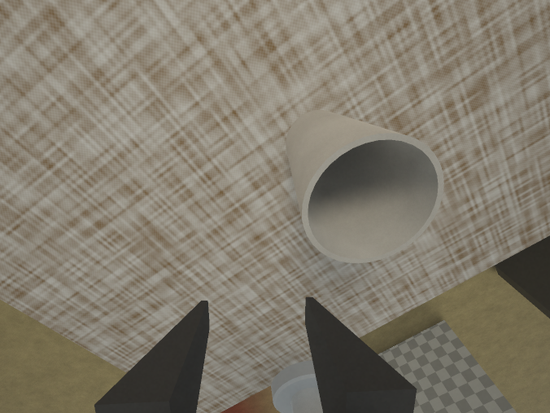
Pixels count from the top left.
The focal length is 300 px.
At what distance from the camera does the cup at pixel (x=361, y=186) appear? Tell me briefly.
The depth is 0.214m.
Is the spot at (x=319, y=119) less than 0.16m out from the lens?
No
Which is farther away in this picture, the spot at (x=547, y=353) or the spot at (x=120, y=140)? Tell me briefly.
My answer is the spot at (x=547, y=353).
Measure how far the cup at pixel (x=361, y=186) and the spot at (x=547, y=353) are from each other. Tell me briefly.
About 2.425m, straight-line.
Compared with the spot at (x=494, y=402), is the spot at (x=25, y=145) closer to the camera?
Yes
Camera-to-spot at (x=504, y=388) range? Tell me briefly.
1.975m.
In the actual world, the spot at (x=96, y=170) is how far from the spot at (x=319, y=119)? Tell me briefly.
Roughly 0.173m.
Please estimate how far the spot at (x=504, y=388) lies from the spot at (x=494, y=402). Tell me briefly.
roughly 1.020m
